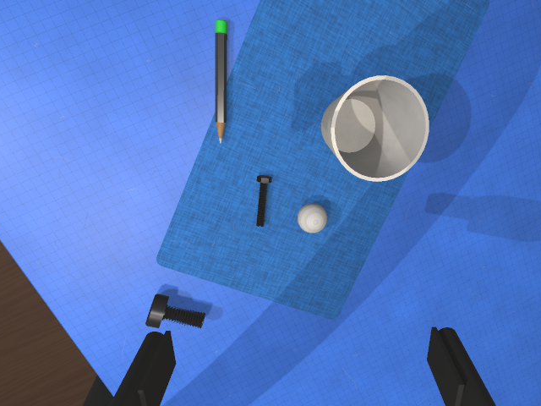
Prompt: Could you work out the full three-part move from my fingertips to the cup? Answer in a sentence.
Response: The displacement from the fingertips to the cup in the end-effector frame is 7.6cm to the right, 3.7cm up and 25.2cm forward.

Prompt: Could you work out the full three-part move from my fingertips to the pencil? Answer in a sentence.
Response: The displacement from the fingertips to the pencil in the end-effector frame is 6.9cm to the left, 8.7cm up and 23.1cm forward.

Prompt: Could you work out the full three-part move from my fingertips to the spot at (54,16)? Answer in a sentence.
Response: The displacement from the fingertips to the spot at (54,16) in the end-effector frame is 19.7cm to the left, 13.3cm up and 22.4cm forward.

Prompt: Give the along-axis distance from the fingertip plane to the spot at (88,24). Answer in a sentence.
Response: The spot at (88,24) lies ahead of the gripper tips, along the gripper axis, by 22.7cm.

Prompt: Teleop check — nudging the hand 10cm forward, would it still be short of the ball? Return a boolean.
Response: True

Prompt: Compute the lateral displacement of the bolt near (262,198) from the center of the fingertips. Answer in a sentence.
Response: The side-to-side move that centers the gripper on the bolt near (262,198) is 3.7cm to the left.

